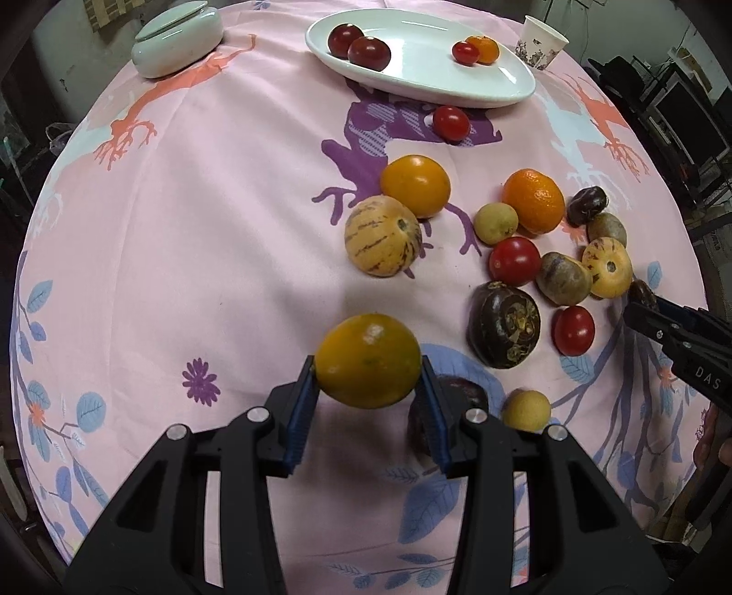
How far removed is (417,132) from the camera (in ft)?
0.64

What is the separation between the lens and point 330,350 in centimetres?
10.0

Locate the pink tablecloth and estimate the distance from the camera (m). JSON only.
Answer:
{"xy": [206, 219], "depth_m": 0.160}

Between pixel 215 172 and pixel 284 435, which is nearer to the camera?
pixel 284 435

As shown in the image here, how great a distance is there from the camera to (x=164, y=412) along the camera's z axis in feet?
0.41

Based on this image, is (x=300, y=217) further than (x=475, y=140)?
No

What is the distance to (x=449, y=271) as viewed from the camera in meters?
0.16

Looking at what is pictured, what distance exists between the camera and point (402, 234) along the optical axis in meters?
0.14

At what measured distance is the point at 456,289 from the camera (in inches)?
6.31

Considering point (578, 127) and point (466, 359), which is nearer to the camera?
point (466, 359)

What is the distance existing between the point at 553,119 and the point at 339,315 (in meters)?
0.33

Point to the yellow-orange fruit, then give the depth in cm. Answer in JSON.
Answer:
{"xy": [368, 359], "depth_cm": 9.4}

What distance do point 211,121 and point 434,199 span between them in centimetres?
20.3

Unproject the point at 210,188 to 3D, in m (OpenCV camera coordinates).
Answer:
(-0.109, -0.072, 0.166)

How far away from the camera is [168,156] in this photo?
6.80 inches

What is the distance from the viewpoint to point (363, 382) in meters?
0.09

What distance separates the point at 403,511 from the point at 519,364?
0.360 ft

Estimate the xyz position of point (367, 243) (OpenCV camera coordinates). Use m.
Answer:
(0.001, -0.022, 0.132)

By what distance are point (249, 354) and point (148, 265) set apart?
9.8 centimetres
